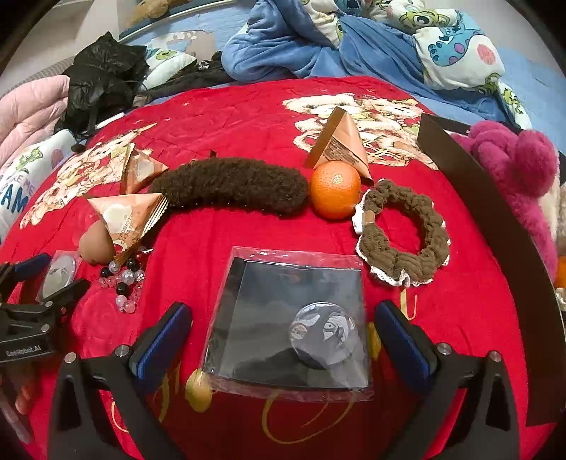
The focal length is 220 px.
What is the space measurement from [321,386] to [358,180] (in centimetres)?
11.5

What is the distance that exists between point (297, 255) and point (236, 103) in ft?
1.23

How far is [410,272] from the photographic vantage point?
9.5cm

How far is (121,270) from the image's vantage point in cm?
12.5

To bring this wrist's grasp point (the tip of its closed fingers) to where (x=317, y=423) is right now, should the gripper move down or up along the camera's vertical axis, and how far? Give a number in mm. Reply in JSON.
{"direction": "down", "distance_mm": 34}

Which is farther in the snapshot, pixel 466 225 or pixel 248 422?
pixel 466 225

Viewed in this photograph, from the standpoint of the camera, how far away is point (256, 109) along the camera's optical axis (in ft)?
1.04

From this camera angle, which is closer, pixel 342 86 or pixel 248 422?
pixel 248 422

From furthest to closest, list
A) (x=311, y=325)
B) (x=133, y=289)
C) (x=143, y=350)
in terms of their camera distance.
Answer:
(x=133, y=289) > (x=311, y=325) > (x=143, y=350)

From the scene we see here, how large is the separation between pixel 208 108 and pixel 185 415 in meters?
0.47

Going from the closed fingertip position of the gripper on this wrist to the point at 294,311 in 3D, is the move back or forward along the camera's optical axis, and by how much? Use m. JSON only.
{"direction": "back", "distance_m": 0.038}

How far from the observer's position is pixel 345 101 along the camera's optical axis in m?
0.32

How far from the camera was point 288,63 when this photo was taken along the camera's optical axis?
0.52 metres

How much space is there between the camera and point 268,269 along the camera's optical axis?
11.0 centimetres

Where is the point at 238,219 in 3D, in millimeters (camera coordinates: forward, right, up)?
(140, -28, 13)

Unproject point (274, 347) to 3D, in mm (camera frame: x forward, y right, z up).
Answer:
(81, -3, -43)

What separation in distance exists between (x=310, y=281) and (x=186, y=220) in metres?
0.10

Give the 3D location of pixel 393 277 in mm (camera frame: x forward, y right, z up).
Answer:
(98, 56, -19)

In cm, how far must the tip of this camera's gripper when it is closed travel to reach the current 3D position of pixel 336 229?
5.4

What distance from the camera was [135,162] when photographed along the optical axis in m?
0.17

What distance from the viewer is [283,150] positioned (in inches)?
7.85

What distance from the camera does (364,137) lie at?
212 millimetres

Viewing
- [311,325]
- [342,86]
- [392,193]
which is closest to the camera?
[311,325]

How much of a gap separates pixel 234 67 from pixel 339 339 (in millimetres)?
739

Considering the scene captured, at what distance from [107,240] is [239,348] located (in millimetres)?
121

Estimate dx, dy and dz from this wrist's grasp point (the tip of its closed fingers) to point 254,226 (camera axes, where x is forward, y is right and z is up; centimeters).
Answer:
(0.7, -1.8, 4.5)

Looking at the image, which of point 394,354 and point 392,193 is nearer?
point 394,354
